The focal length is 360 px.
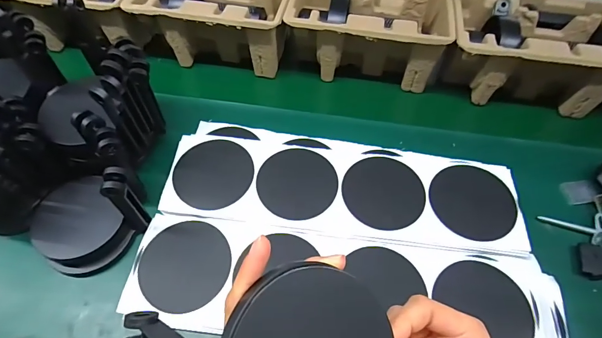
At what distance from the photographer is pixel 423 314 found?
22.2 centimetres

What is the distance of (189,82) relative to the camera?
0.59 meters

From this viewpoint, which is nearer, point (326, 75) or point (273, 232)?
point (273, 232)

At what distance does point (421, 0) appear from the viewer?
1.683 feet

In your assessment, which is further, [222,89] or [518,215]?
[222,89]

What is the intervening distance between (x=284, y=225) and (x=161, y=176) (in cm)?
16.2

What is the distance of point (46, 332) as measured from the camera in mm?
366

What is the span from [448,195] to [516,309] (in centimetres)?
12.8

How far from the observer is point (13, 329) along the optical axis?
367mm

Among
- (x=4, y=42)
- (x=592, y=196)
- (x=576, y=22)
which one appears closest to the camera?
(x=4, y=42)

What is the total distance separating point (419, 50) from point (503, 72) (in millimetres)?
111

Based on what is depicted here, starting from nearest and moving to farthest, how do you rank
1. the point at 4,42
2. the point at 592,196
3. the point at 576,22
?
the point at 4,42, the point at 592,196, the point at 576,22

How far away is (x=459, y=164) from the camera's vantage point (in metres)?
0.45

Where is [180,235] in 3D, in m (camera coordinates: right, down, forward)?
(-0.133, 0.073, 0.398)

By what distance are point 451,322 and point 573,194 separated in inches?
13.09

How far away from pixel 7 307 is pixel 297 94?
1.472 feet

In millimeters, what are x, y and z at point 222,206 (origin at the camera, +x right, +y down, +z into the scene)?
(-90, 43, 413)

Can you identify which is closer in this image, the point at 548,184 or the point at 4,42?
the point at 4,42

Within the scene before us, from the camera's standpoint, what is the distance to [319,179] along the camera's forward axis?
43.1 cm

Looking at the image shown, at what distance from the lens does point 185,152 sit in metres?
0.45

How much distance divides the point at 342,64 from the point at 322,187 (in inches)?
10.16

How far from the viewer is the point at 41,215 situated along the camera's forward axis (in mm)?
400

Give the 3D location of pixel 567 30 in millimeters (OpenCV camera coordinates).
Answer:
(377, -196, 509)
